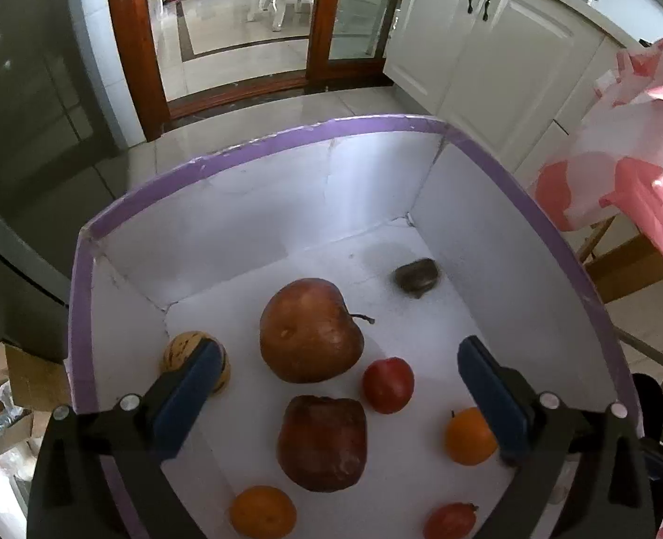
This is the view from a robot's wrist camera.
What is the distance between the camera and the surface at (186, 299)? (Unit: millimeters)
211 mm
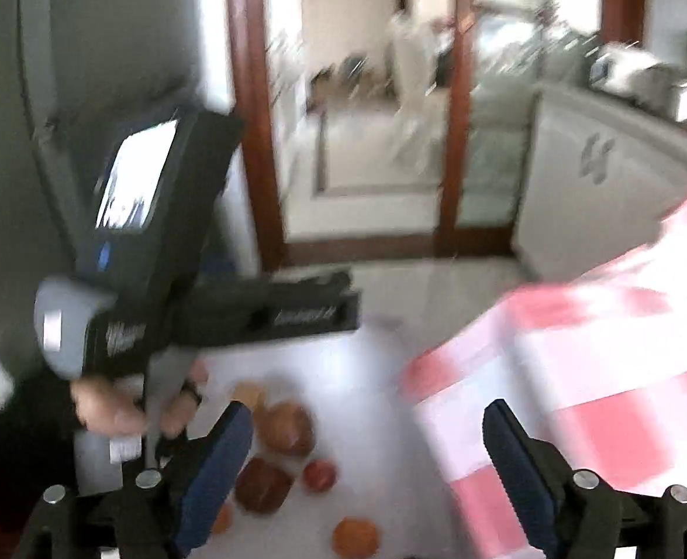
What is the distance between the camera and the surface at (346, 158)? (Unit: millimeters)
2692 mm
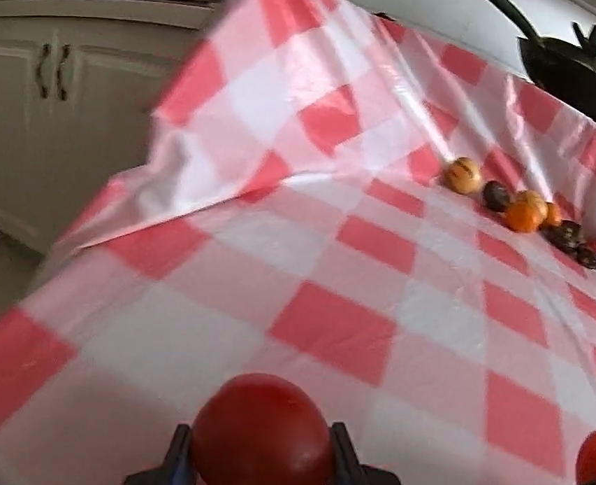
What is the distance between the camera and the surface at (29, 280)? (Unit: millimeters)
1103 mm
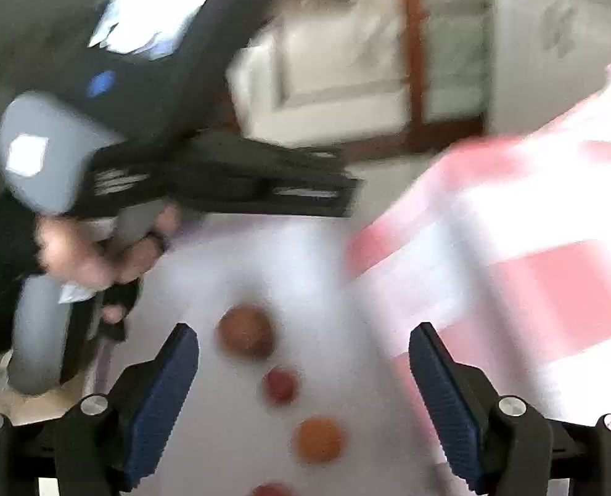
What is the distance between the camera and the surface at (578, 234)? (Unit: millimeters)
178 mm
